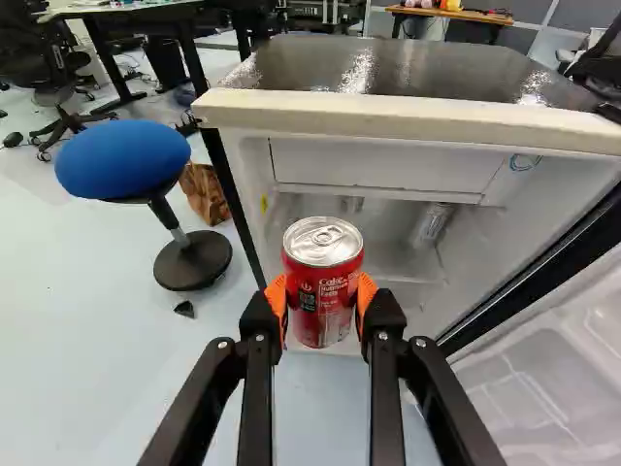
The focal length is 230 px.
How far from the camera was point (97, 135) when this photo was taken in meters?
0.559

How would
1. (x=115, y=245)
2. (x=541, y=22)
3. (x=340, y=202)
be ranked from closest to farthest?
1. (x=340, y=202)
2. (x=115, y=245)
3. (x=541, y=22)

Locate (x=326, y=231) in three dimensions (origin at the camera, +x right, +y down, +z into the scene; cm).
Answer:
(0.5, -0.8, 15.7)

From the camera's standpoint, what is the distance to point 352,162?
1.088 ft

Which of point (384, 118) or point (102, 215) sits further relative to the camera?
point (102, 215)

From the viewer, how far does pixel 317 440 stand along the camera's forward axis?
0.676 metres

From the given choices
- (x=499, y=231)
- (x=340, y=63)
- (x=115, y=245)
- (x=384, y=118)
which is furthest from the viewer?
(x=115, y=245)

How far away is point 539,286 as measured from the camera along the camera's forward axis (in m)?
0.309

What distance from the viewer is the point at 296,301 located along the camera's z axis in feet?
0.531

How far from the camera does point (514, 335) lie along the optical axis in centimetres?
31.7

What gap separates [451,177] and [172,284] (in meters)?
0.975

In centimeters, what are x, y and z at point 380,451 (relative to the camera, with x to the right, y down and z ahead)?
(2.1, 7.1, 7.8)

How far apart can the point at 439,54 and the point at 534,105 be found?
0.687 feet

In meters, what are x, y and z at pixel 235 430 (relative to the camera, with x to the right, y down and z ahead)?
(-0.253, 0.561, 0.689)

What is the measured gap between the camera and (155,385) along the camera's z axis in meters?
0.761

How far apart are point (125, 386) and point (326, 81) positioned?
1.054 m

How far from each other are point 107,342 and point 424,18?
3.458 m

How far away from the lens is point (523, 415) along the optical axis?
1.116 feet

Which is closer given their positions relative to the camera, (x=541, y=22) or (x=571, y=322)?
(x=571, y=322)

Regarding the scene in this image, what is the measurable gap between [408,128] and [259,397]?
23.3cm

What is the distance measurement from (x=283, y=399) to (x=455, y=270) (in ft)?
2.125

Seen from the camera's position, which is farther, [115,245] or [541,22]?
[541,22]

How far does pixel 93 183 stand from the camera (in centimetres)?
52.7
